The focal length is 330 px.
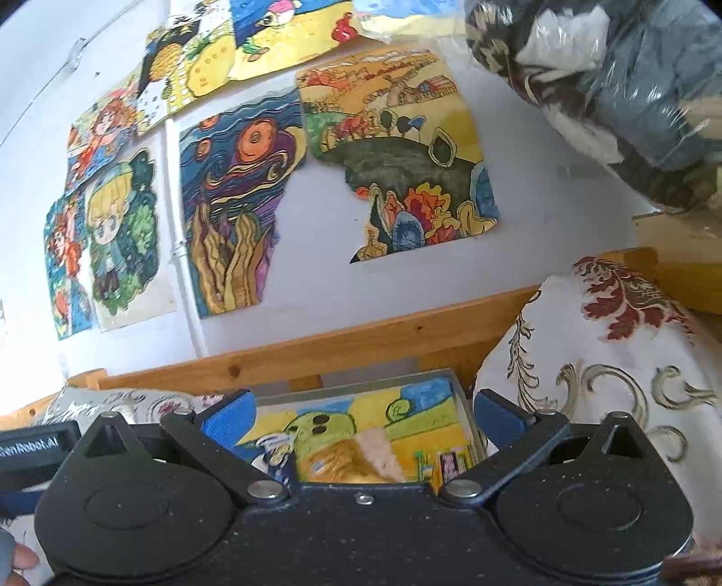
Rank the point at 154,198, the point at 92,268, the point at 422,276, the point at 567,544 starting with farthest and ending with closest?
the point at 92,268 → the point at 154,198 → the point at 422,276 → the point at 567,544

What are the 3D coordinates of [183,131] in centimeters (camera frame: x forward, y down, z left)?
(52.1, -34.9, 35.3)

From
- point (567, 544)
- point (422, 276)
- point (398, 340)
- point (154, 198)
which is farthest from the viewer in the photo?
point (154, 198)

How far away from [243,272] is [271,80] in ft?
1.178

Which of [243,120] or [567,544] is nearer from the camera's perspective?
[567,544]

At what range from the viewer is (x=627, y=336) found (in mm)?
211

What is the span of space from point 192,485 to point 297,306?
488mm

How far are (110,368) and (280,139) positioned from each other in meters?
0.621

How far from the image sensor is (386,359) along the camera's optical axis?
0.453 m

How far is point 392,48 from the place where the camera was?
1.493 ft

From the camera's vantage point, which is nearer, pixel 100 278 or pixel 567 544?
pixel 567 544

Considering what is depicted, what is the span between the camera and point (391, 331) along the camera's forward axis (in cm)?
44.7

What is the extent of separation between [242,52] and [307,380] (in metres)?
0.615

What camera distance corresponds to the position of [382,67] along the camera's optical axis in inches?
18.25

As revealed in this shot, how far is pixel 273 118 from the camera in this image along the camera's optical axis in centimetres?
49.9

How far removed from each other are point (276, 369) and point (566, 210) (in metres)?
0.518

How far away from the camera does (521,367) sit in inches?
12.10

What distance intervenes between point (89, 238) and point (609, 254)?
1.035 meters

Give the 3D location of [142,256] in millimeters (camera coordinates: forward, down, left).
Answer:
(559, -108, 443)

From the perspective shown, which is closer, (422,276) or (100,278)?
(422,276)

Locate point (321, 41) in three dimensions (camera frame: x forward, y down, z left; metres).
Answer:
(0.459, -0.482, 0.078)

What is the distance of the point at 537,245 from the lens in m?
0.471

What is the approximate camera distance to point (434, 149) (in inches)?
18.60
